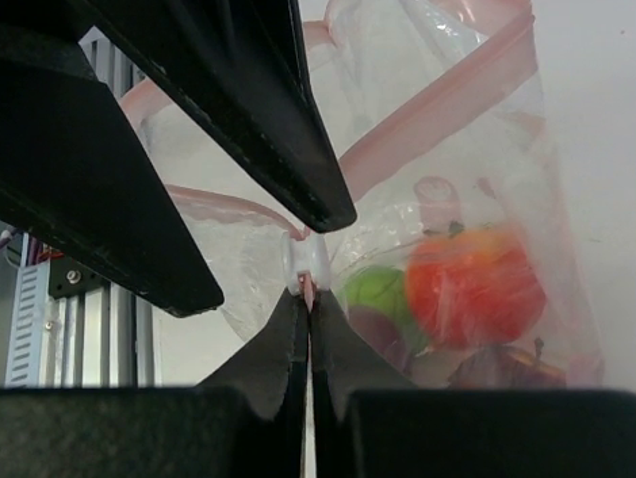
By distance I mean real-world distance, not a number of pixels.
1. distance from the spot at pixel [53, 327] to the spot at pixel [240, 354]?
~0.514 m.
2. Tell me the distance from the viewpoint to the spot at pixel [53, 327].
~0.535 m.
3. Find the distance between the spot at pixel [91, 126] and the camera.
~0.121 m.
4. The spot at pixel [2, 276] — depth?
~0.595 m.
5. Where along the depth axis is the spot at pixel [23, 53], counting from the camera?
~0.117 m.
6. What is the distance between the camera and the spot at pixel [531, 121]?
~0.494 m.
